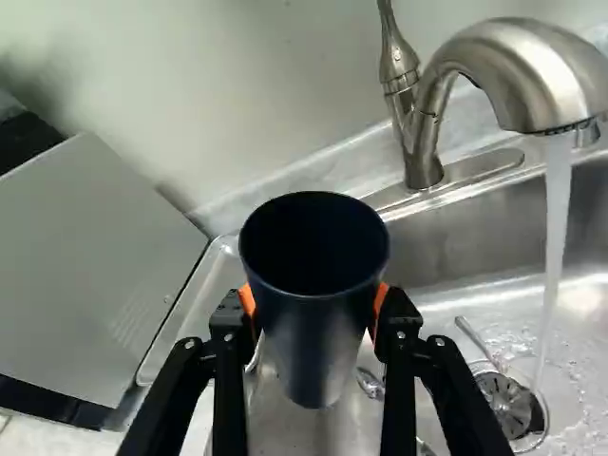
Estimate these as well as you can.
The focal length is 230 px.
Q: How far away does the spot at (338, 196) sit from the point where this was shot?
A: 5.8 in from the camera.
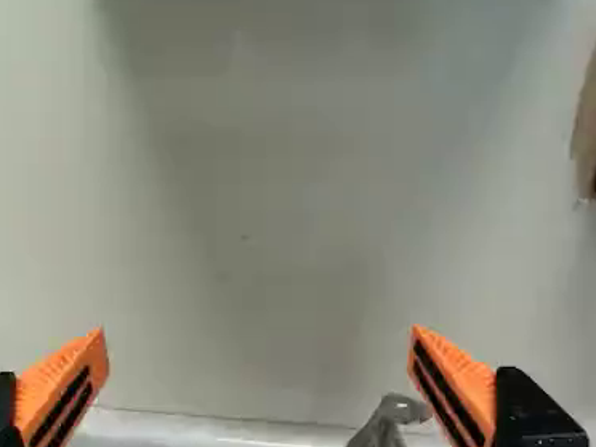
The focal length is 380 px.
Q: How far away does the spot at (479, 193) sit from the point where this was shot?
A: 11.7 in from the camera.
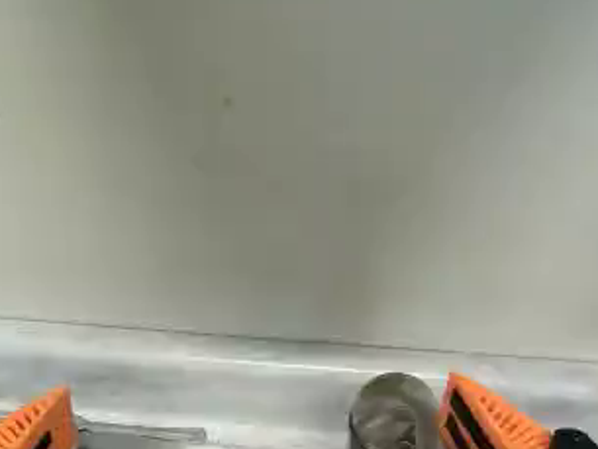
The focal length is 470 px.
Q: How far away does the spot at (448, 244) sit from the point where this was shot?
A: 12.4 in from the camera.
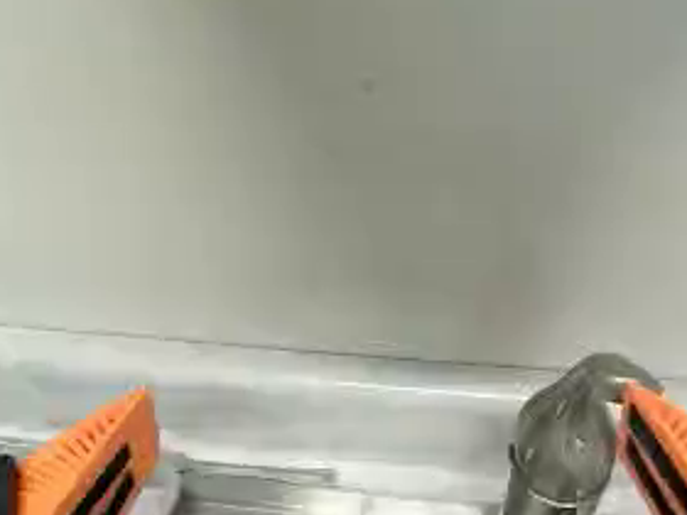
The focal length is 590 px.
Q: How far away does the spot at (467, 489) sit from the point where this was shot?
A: 17.1 in from the camera.
